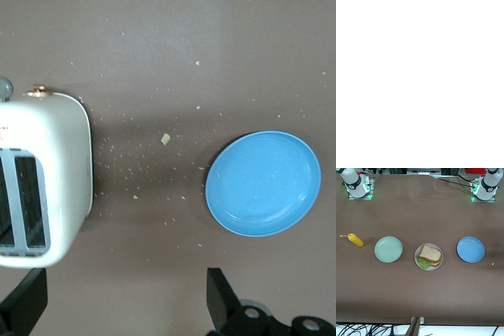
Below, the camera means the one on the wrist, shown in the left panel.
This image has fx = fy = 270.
width of the empty blue plate at <263, 183> (inches)	7.8
distance between the white toaster at <24, 185> and the empty blue plate at <263, 183> (inches)	15.5
the white toaster at <24, 185>/the empty blue plate at <263, 183> farther from lens	empty blue plate
